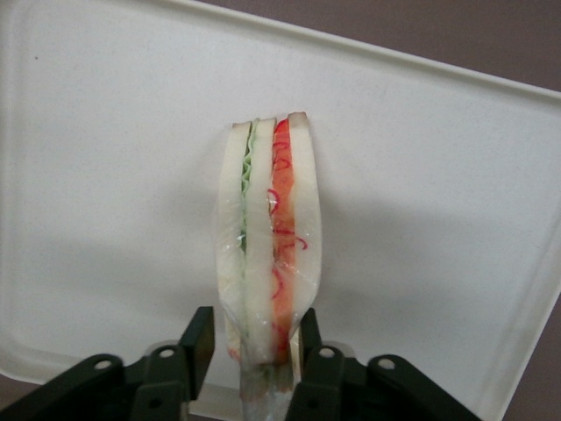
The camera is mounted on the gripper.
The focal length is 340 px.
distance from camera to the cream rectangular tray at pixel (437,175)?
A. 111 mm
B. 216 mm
B
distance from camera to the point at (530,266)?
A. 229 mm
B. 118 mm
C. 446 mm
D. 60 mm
A
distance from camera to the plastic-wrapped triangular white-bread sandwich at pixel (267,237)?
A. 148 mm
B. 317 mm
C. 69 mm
A
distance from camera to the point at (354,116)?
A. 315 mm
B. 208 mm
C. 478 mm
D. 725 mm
B
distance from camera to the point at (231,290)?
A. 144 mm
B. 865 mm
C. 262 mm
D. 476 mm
A
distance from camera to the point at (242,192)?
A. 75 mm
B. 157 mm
B
